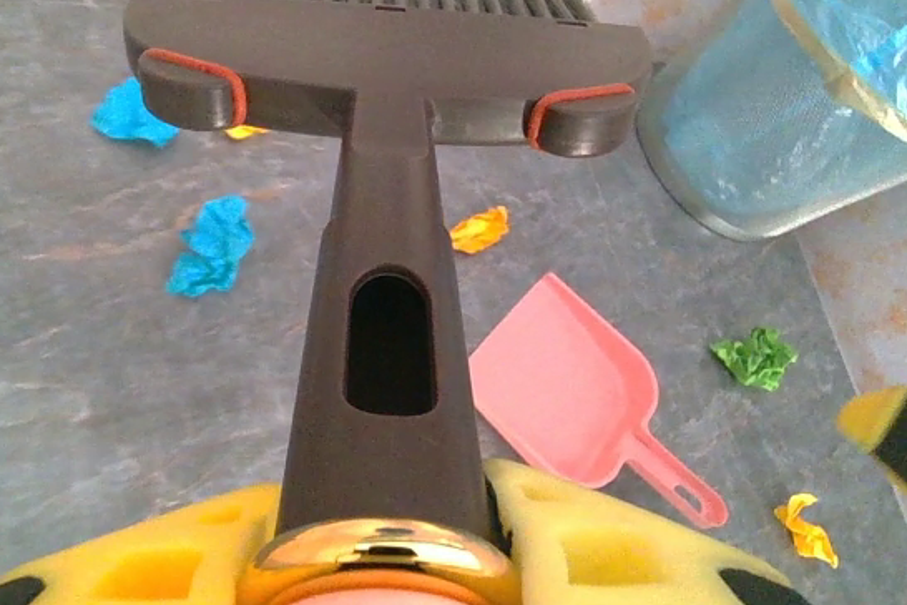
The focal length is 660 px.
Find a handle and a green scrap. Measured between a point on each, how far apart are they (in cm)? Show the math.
Handle: pixel (650, 459), depth: about 47.3 cm
Green scrap: pixel (756, 359), depth: about 56.7 cm
Offset across the image: about 14.6 cm
Depth offset = 56.7 - 47.3 = 9.4 cm
Total distance = sqrt(offset across the image^2 + depth offset^2) = sqrt(14.6^2 + 9.4^2) = 17.4 cm
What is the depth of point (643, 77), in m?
0.164
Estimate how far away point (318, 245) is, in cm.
47.5
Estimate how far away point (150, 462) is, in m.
0.373
